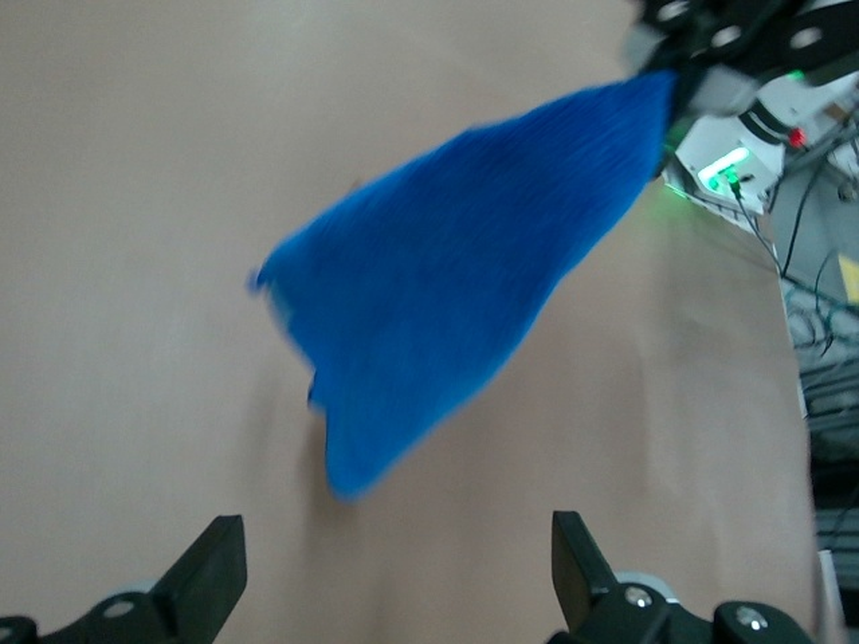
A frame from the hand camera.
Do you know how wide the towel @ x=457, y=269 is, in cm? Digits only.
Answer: 9.3
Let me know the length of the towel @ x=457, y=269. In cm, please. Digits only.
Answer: 21.1
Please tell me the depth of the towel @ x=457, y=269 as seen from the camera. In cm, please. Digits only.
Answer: 23.9
